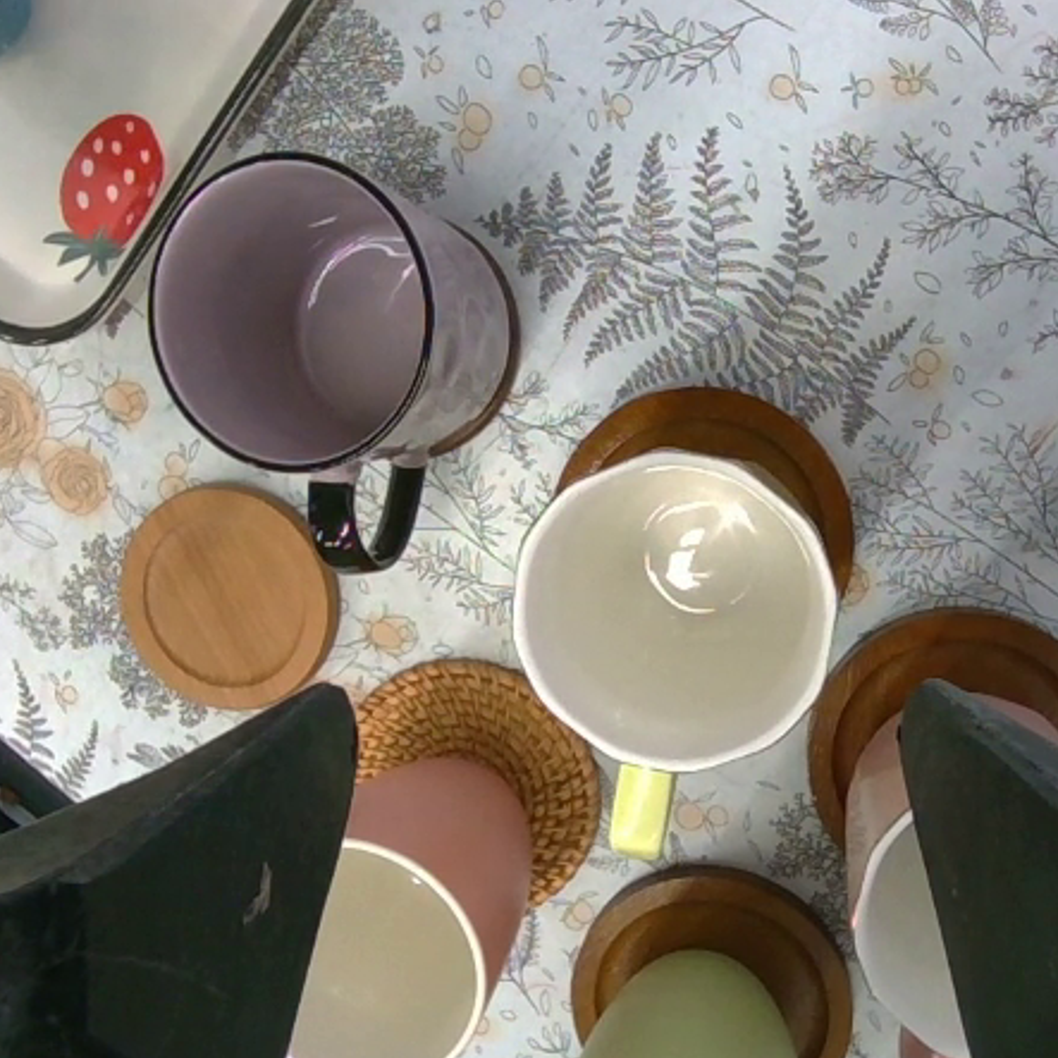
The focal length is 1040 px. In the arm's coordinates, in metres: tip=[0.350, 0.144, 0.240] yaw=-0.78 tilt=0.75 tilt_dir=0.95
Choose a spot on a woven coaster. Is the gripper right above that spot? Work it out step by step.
Woven coaster: at (486, 717)
Where the gripper would land: (719, 553)
Error right in the picture ≈ -0.094 m
Error up in the picture ≈ -0.070 m
Picture right, in the arm's axes = (cos(yaw), sin(yaw)) = (cos(-0.78), sin(-0.78)) = (0.711, -0.703)
Picture up, in the arm's axes = (-sin(yaw), cos(yaw)) = (0.703, 0.711)
Move = error right × picture right + error up × picture up = -0.094 × (0.711, -0.703) + (-0.070) × (0.703, 0.711) = (-0.116, 0.016) m
Target = tip + move = (0.350, 0.144) + (-0.116, 0.016) = (0.234, 0.160) m
Distance to move = √((-0.116)² + 0.016²) = 0.117 m
Lined up (within 0.02 m)? 0.117 ≥ 0.02, so no
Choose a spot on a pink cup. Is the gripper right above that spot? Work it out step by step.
Pink cup: at (400, 944)
Where the gripper would land: (719, 553)
Error right in the picture ≈ -0.105 m
Error up in the picture ≈ -0.130 m
Picture right, in the arm's axes = (cos(yaw), sin(yaw)) = (cos(-0.78), sin(-0.78)) = (0.711, -0.703)
Picture up, in the arm's axes = (-sin(yaw), cos(yaw)) = (0.703, 0.711)
Move = error right × picture right + error up × picture up = -0.105 × (0.711, -0.703) + (-0.130) × (0.703, 0.711) = (-0.166, -0.019) m
Target = tip + move = (0.350, 0.144) + (-0.166, -0.019) = (0.184, 0.125) m
Distance to move = √((-0.166)² + (-0.019)²) = 0.167 m
Lined up (within 0.02 m)? 0.167 ≥ 0.02, so no
